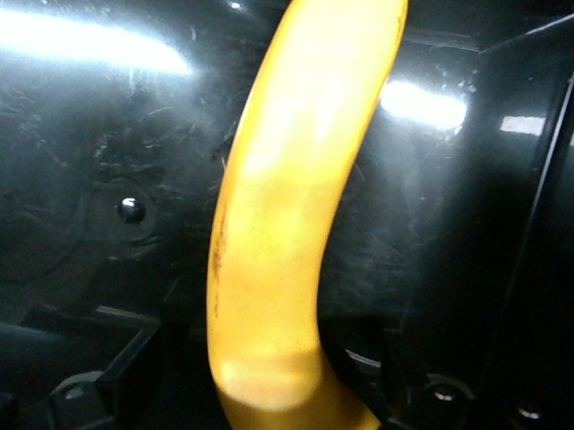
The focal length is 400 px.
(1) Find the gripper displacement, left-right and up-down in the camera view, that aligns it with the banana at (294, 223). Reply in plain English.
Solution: 10 millimeters to the right and 63 millimeters up, then it's aligned.
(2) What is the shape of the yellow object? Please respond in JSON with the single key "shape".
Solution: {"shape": "long and curved"}
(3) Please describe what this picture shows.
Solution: The picture shows a long, curved yellow object resembling a banana in front of a glossy black surface that reflects bright lights.
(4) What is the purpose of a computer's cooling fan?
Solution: A cooling fan moves air through the computer to carry heat away from its components.
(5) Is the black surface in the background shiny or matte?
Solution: Shiny, with bright reflections
